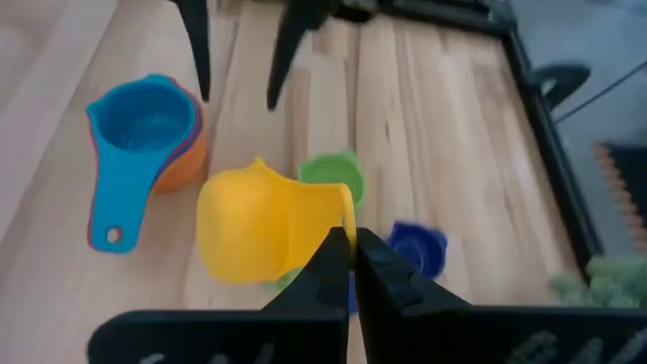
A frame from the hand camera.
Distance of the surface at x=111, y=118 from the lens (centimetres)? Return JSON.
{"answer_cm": 25.7}
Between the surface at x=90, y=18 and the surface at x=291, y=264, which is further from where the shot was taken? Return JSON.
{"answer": "surface at x=90, y=18"}
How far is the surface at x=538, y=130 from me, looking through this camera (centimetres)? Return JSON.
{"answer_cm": 42.1}
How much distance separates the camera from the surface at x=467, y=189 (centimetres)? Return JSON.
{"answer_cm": 36.4}
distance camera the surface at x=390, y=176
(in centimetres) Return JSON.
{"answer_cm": 35.1}
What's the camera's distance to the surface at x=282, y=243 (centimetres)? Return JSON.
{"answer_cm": 15.3}
